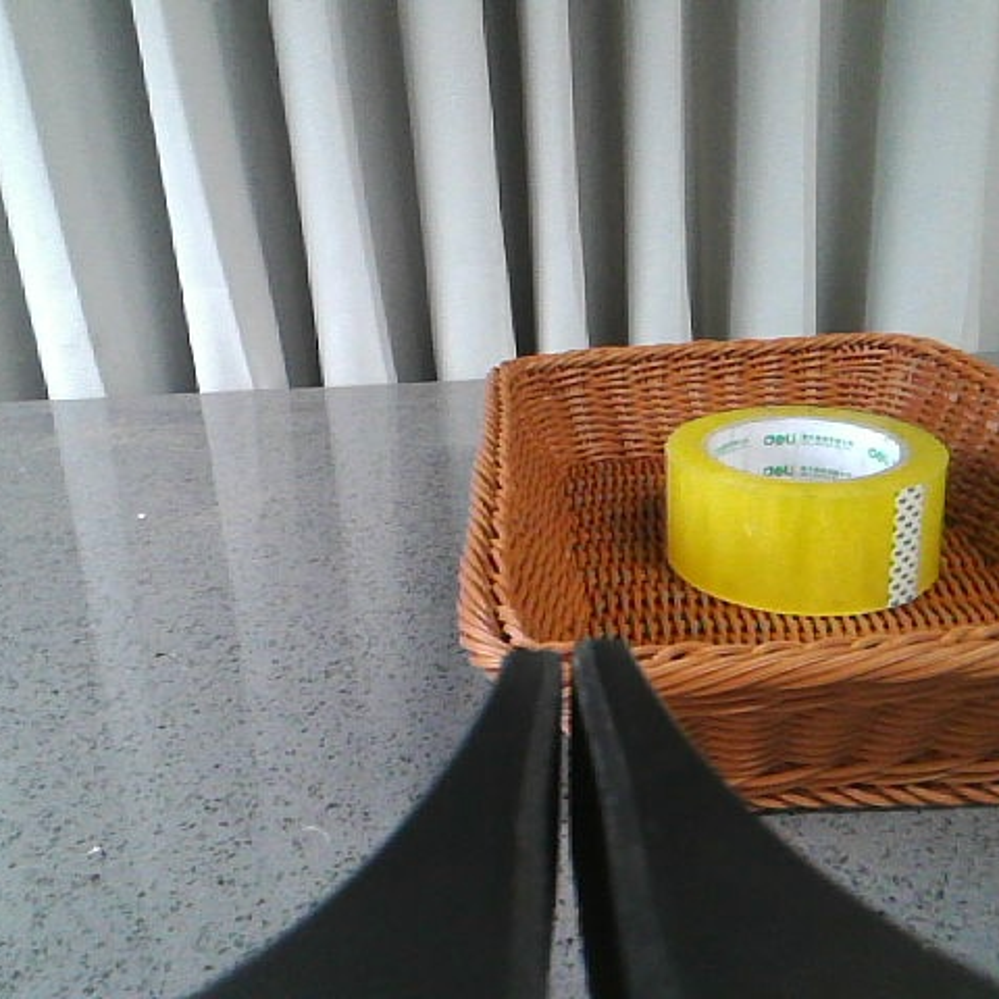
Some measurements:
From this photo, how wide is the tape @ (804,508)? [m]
Looks like 0.106 m.

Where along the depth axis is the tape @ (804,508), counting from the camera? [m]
Depth: 0.373 m.

